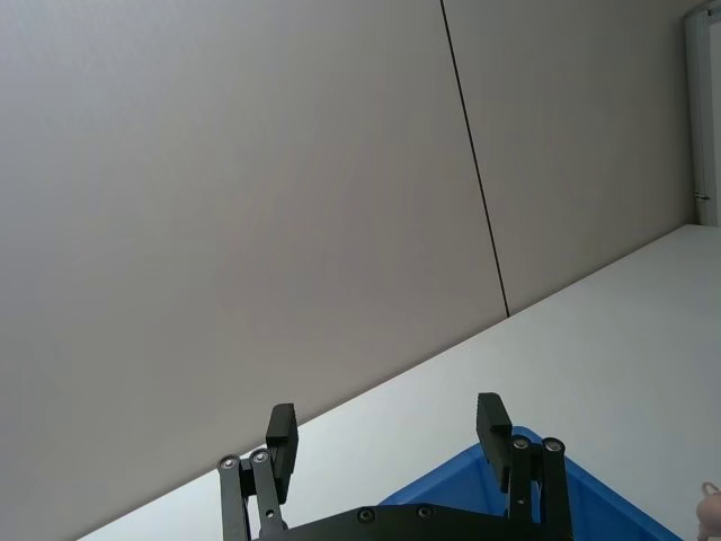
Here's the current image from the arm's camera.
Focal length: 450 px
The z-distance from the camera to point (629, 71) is 688 mm.
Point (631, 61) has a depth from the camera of 685 mm.
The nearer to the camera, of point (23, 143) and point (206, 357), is point (23, 143).
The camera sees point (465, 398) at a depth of 536 mm.
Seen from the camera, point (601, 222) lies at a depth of 728 mm.
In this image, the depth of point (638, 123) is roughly 715 mm.
